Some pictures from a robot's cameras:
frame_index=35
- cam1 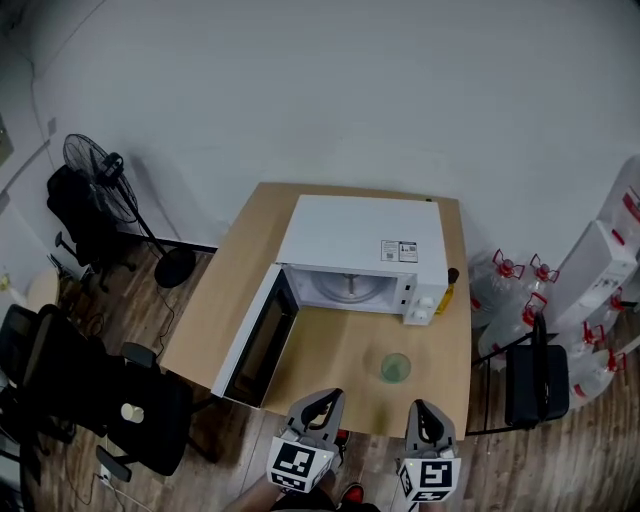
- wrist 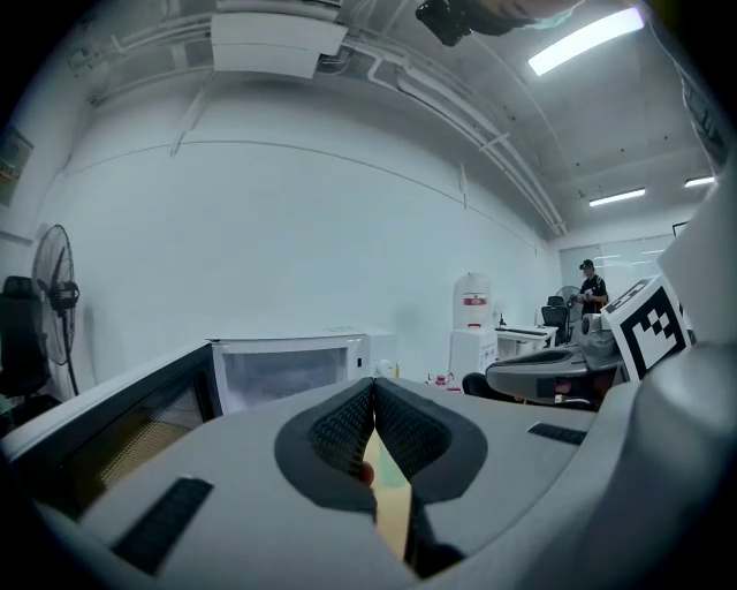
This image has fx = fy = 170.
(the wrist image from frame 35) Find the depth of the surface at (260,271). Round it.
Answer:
0.8 meters.
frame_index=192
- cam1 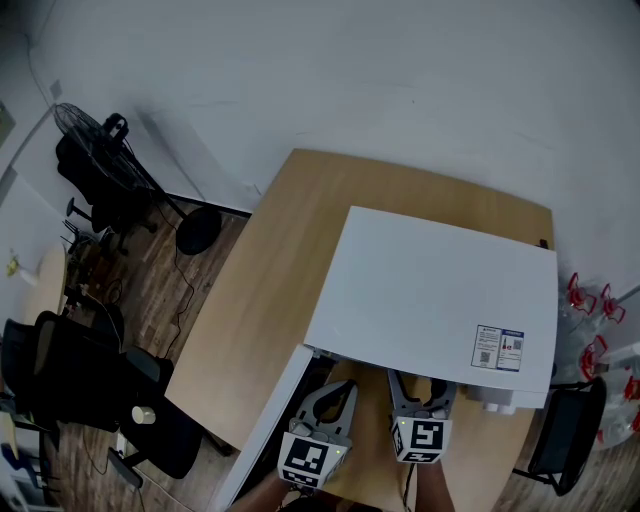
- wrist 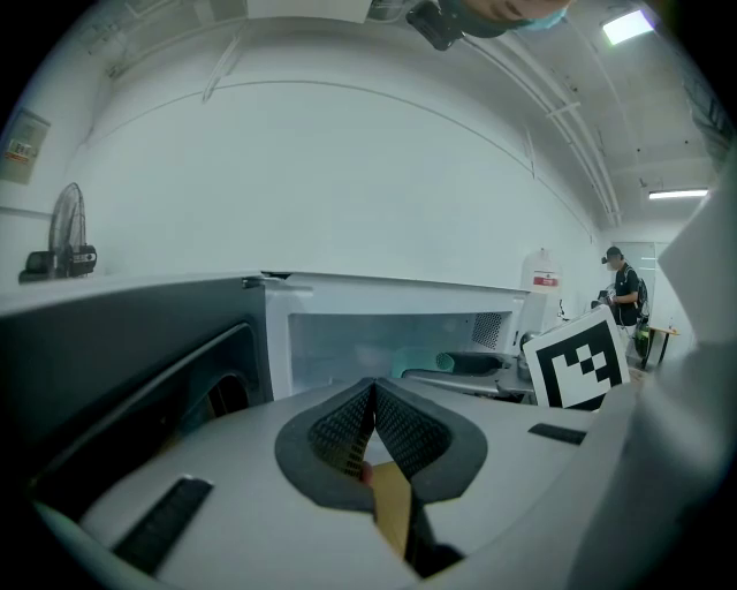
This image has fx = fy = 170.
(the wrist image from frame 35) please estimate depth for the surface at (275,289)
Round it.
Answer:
0.9 meters.
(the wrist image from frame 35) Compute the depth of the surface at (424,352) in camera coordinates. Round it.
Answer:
1.3 meters.
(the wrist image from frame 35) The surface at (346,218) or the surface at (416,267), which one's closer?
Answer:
The surface at (346,218).
